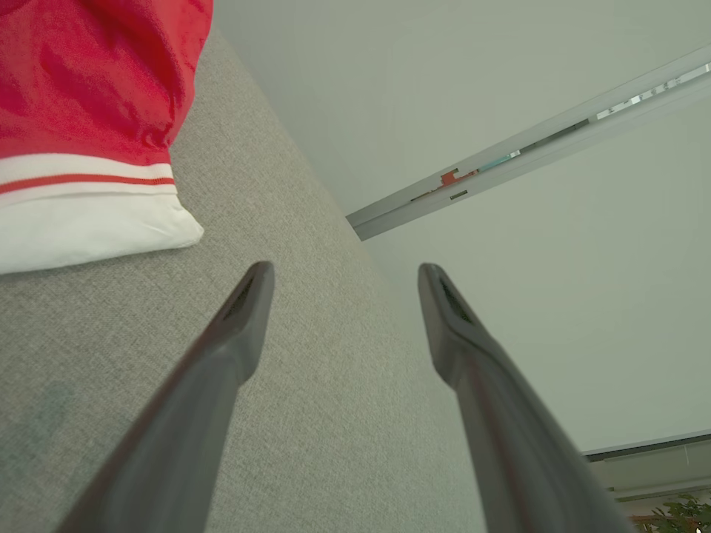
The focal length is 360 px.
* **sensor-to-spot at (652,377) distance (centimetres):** 97.4
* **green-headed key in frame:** N
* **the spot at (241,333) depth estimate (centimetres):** 7.9
